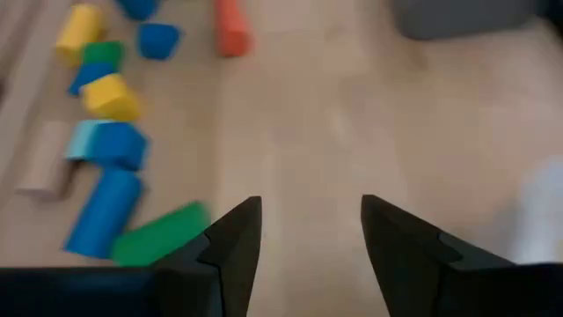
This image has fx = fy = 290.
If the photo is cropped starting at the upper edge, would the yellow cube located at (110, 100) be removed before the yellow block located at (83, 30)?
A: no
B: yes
A
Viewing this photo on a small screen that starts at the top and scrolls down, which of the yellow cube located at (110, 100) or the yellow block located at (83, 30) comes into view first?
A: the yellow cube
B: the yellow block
B
